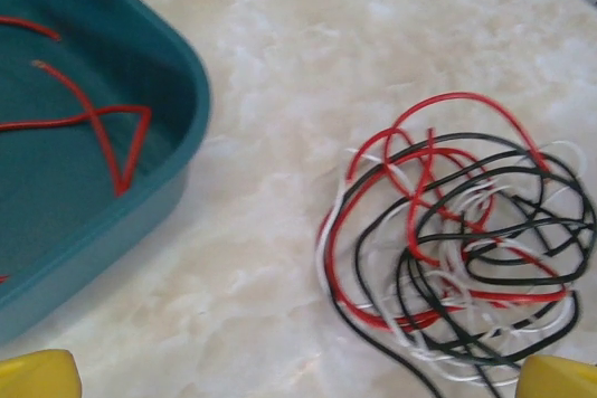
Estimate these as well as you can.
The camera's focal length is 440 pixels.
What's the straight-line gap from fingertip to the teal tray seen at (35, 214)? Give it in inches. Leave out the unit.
6.5

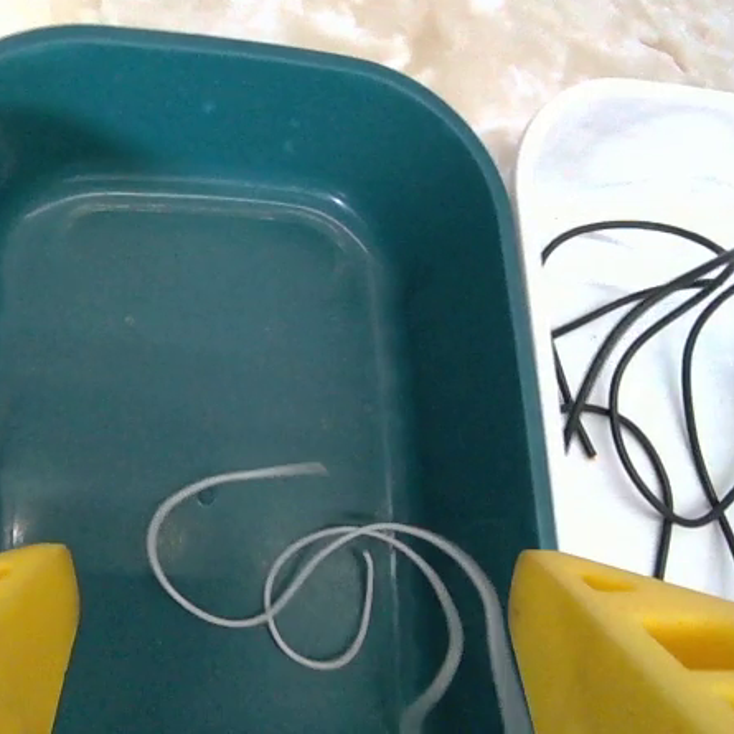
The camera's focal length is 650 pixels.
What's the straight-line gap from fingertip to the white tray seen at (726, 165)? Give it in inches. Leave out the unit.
10.1

